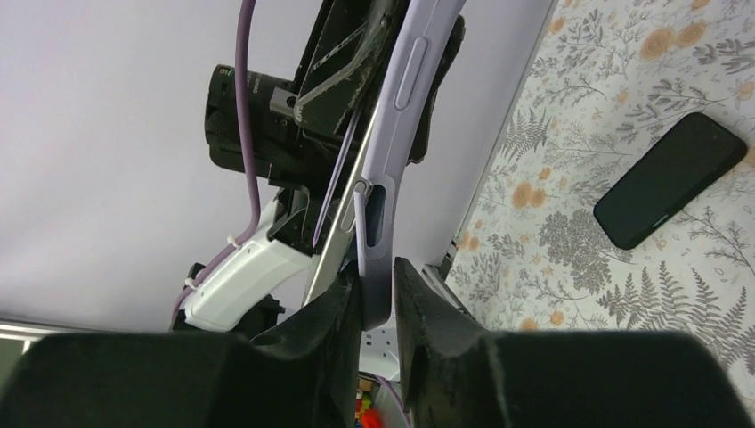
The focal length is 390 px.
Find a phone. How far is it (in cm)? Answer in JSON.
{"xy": [698, 151], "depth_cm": 37.8}
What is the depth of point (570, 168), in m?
0.547
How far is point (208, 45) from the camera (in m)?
0.651
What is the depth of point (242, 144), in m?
0.256
